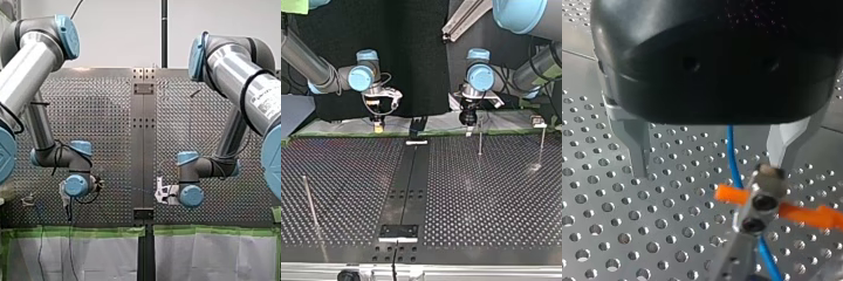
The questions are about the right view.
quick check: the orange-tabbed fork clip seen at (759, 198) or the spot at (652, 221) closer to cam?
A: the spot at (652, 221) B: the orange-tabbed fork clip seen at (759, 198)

B

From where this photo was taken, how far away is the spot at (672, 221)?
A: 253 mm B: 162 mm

A

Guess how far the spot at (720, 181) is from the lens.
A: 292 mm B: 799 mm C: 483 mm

A

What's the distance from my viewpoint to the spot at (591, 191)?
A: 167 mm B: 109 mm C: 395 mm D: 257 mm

D

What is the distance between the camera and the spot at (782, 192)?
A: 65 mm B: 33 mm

A

